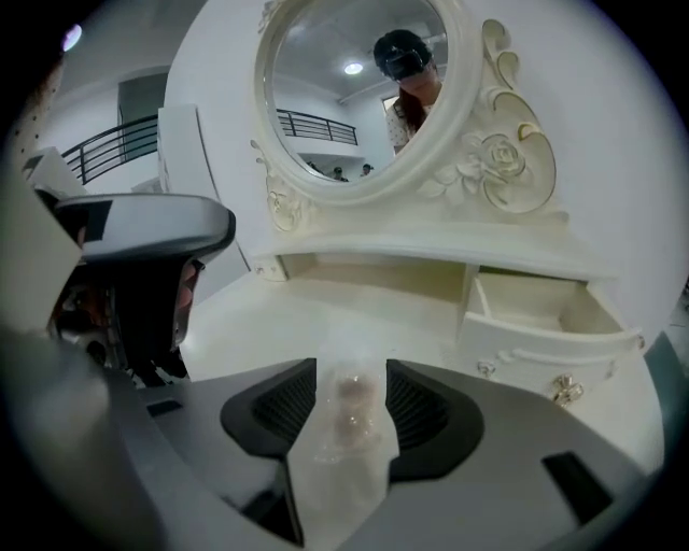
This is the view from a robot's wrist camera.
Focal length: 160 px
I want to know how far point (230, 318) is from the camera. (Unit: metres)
0.33 metres
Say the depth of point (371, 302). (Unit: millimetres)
255 millimetres
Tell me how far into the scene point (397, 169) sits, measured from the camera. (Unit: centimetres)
22 centimetres
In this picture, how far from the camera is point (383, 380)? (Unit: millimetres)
140 millimetres
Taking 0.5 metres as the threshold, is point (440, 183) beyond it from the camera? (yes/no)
no
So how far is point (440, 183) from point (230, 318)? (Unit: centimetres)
49 centimetres
